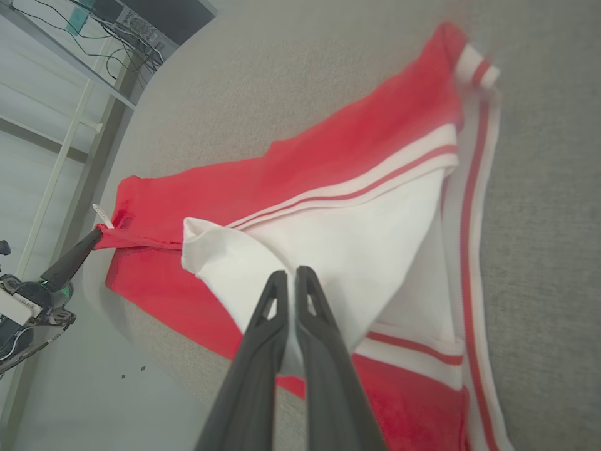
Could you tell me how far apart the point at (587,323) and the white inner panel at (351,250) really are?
About 8 cm
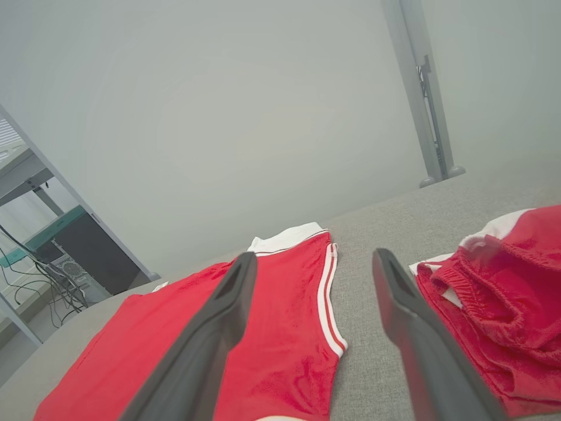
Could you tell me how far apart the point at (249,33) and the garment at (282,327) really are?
About 57 cm
